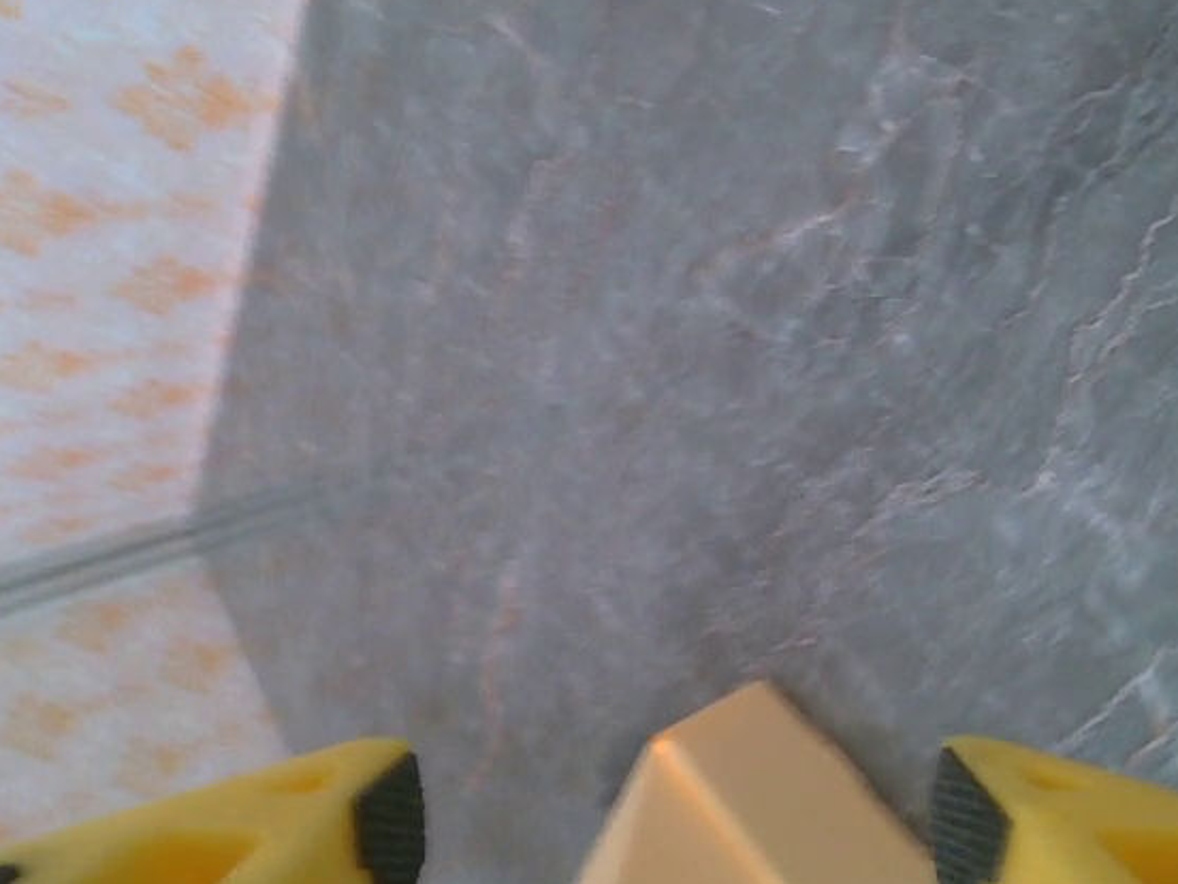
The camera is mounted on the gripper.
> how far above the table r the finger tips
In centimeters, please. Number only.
10.9
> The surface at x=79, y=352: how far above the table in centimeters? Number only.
7.7
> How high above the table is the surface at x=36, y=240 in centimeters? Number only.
9.3
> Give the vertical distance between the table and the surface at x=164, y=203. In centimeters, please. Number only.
4.0
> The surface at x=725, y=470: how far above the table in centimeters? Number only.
0.0
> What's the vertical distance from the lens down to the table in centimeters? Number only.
16.0
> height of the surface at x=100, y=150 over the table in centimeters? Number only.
6.7
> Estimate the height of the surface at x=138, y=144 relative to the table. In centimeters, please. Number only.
5.3
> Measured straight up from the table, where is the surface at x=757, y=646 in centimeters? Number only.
0.0
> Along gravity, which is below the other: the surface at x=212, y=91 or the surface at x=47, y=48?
surface at x=212, y=91
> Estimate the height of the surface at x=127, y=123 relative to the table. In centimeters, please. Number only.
5.8
